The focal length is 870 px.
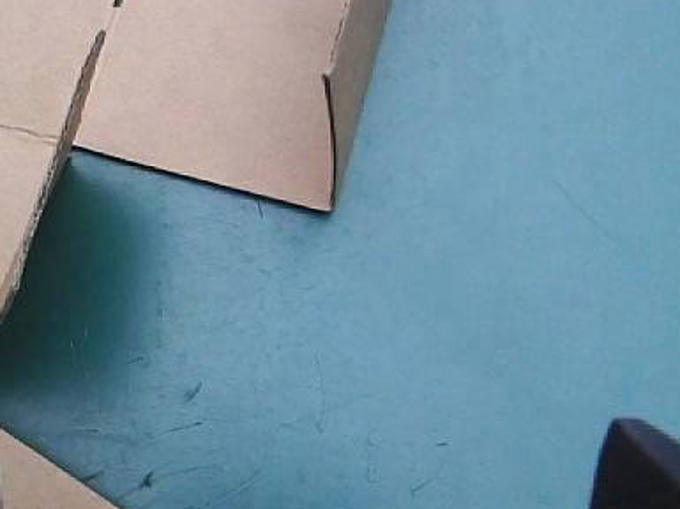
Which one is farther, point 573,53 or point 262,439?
point 573,53

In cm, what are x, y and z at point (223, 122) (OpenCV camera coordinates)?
(-4.5, -5.1, 33.3)

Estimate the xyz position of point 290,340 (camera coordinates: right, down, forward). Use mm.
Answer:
(-18, 31, 311)

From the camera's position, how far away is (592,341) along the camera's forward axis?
32.1 centimetres

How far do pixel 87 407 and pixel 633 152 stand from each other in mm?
225

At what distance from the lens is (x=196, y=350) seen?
307 millimetres

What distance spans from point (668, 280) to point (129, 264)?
0.647 ft

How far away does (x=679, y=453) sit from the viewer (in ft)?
0.362

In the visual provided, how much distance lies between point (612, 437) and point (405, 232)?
0.694ft

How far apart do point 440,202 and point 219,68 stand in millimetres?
101

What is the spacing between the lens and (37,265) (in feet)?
1.019

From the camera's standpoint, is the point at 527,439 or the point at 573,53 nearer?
the point at 527,439

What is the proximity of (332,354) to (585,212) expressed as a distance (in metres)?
0.110

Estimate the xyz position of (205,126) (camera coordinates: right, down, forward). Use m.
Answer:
(-0.051, -0.049, 0.331)

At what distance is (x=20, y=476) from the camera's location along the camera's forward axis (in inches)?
11.25

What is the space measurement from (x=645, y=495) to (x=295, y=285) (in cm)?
21.6

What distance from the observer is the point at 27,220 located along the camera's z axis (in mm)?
314

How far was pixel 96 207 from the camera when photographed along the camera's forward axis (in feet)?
1.048

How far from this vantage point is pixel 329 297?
31.7cm

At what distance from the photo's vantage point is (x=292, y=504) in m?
0.294
